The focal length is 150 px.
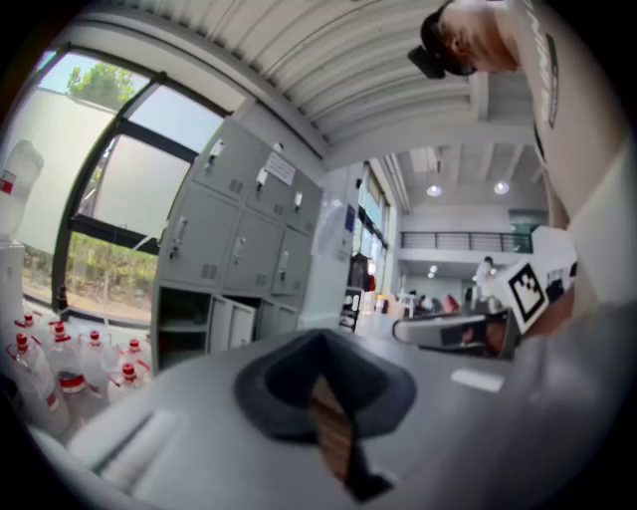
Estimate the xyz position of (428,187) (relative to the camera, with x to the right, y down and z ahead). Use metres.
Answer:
(4.472, -2.812, 5.038)

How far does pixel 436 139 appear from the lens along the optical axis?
1.062 meters

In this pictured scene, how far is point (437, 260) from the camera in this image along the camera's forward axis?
5.029 metres

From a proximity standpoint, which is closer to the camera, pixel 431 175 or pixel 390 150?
pixel 390 150

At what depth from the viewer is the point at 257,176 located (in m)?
0.770

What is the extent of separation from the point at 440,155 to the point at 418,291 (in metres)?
5.047

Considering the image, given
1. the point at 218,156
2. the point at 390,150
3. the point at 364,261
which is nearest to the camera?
the point at 218,156

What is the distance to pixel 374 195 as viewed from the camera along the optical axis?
4.708 metres

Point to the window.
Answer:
[109,209]

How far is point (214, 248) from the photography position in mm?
627

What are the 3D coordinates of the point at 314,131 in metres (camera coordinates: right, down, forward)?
(-0.066, -1.568, 1.572)

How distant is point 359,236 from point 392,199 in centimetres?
334.3

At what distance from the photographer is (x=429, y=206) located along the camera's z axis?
5771 mm

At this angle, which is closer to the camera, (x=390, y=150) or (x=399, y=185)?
(x=390, y=150)

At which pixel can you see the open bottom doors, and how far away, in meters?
[226,326], 0.581 meters

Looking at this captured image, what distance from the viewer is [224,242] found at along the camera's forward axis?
663 mm

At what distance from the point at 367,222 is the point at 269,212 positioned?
3.643 m

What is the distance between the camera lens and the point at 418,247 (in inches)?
225.64

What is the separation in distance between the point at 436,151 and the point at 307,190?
5.267 metres
